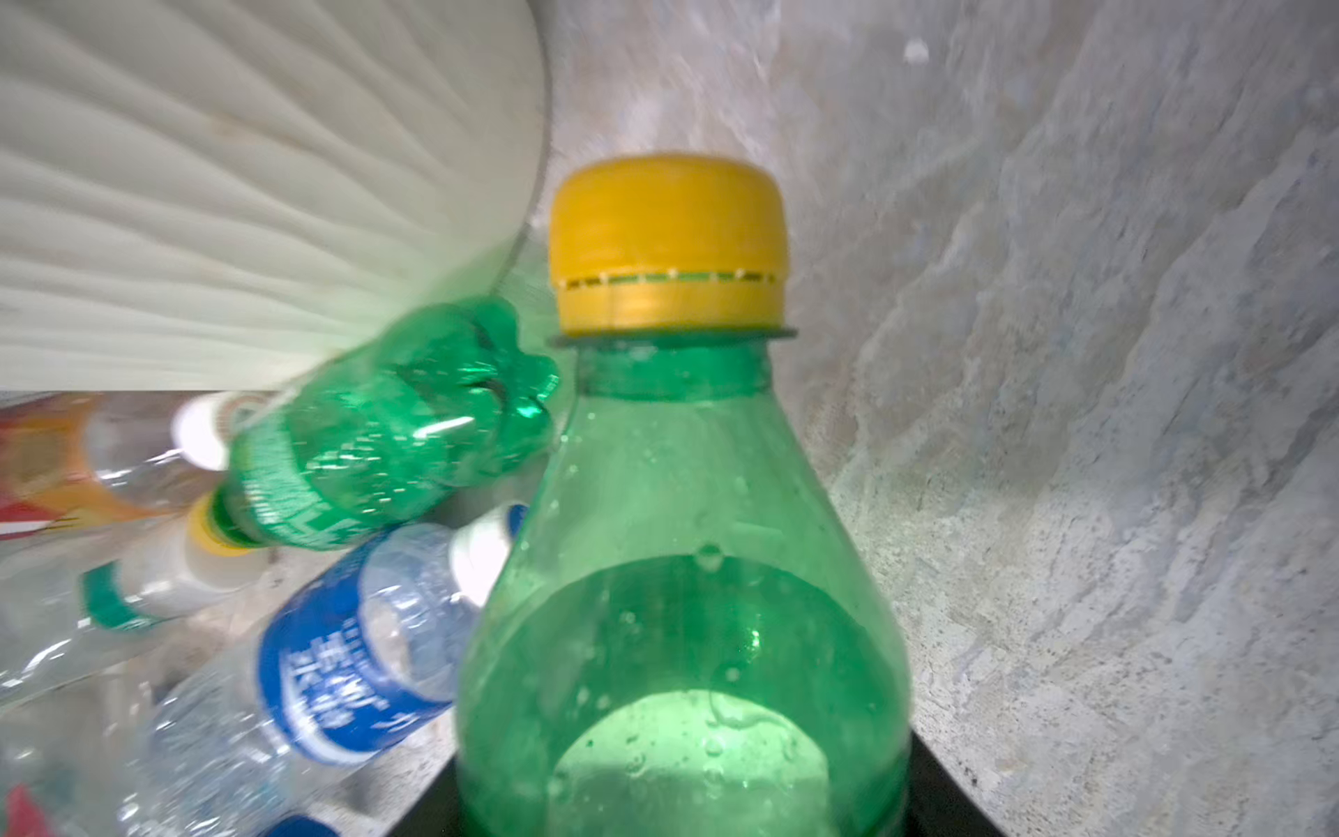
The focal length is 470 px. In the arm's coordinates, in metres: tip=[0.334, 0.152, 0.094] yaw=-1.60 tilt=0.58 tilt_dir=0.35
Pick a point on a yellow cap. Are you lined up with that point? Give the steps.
Yellow cap: at (667, 234)
Where the gripper would land: (736, 568)
Error right in the image ≈ 0.008 m (as if seen from straight overhead; perspective puts the point's pixel left of the landing spot)
Error up in the image ≈ 0.069 m
Image right, in the arm's axes = (cos(yaw), sin(yaw)) = (cos(-1.60), sin(-1.60)) = (-0.029, -1.000)
Image up, in the arm's axes = (-sin(yaw), cos(yaw)) = (1.000, -0.029)
Move = error right * image right + error up * image up = 0.008 * (-0.029, -1.000) + 0.069 * (1.000, -0.029) = (0.069, -0.010) m
Goal = tip + move = (0.334, 0.152) + (0.069, -0.010) = (0.403, 0.142) m
Length of the move = sqrt(0.069^2 + (-0.010)^2) = 0.070 m
Lined up (within 0.02 m)? 0.070 >= 0.02, so no
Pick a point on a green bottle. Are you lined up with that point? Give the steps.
Green bottle: at (420, 413)
Where the gripper would land: (736, 568)
Error right in the image ≈ -0.088 m
Error up in the image ≈ 0.053 m
Image right, in the arm's axes = (cos(yaw), sin(yaw)) = (cos(-1.60), sin(-1.60)) = (-0.029, -1.000)
Image up, in the arm's axes = (-sin(yaw), cos(yaw)) = (1.000, -0.029)
Move = error right * image right + error up * image up = -0.088 * (-0.029, -1.000) + 0.053 * (1.000, -0.029) = (0.056, 0.086) m
Goal = tip + move = (0.334, 0.152) + (0.056, 0.086) = (0.390, 0.238) m
Length of the move = sqrt(0.056^2 + 0.086^2) = 0.103 m
Lined up (within 0.02 m)? 0.103 >= 0.02, so no
